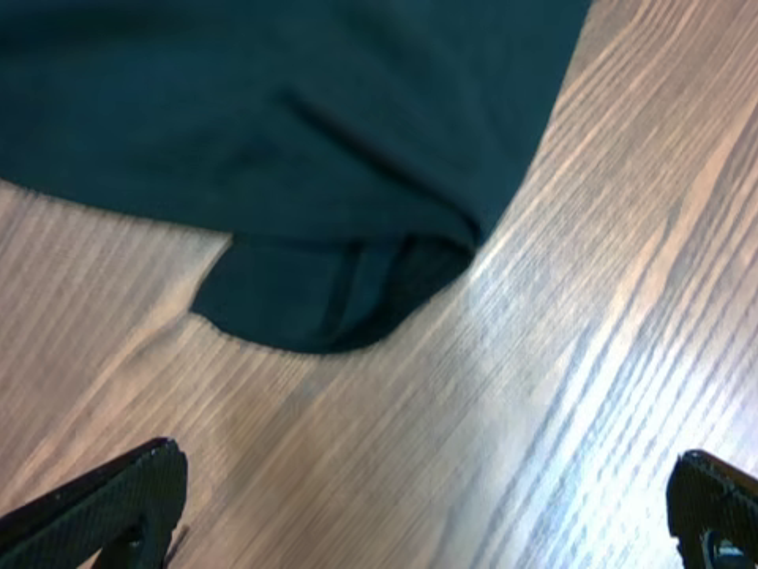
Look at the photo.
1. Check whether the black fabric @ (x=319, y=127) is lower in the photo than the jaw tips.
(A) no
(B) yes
(A)
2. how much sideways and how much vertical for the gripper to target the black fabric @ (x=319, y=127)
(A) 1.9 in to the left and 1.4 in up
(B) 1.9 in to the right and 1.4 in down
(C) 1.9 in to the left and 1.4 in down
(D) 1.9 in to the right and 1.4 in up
(A)
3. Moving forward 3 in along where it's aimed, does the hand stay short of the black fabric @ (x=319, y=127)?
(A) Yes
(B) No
(A)
